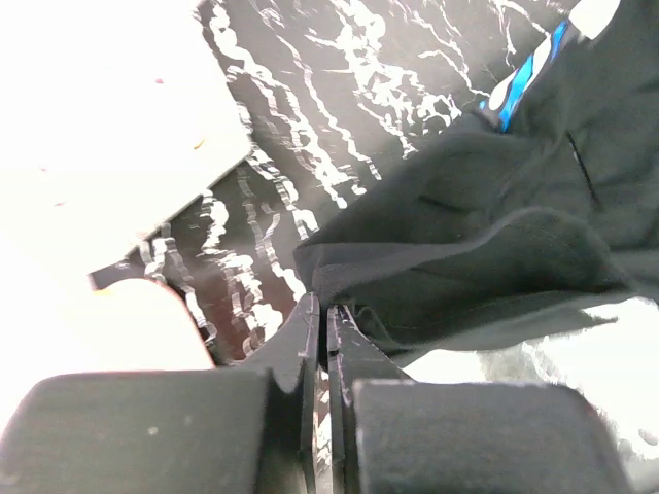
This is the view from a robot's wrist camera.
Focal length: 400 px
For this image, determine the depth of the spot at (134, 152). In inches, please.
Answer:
Depth: 19.1 in.
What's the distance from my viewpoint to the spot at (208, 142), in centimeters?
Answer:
Roughly 44.7 cm from the viewpoint.
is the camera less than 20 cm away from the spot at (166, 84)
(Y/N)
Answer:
N
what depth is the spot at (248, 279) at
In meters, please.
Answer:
0.500 m or so.
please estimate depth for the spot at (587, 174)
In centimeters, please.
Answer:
It's roughly 35.4 cm from the lens.
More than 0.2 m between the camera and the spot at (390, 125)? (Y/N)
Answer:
Y
